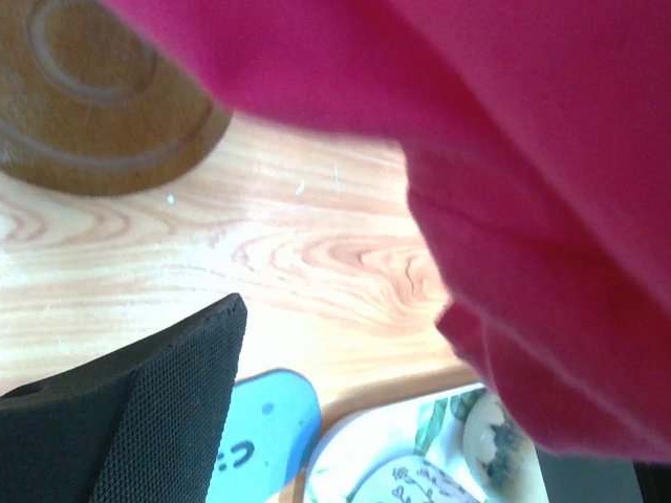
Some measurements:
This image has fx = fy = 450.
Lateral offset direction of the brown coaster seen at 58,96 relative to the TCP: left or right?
left
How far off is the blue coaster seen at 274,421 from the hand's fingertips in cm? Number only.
14.5
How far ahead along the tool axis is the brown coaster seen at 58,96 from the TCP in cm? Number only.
6.4
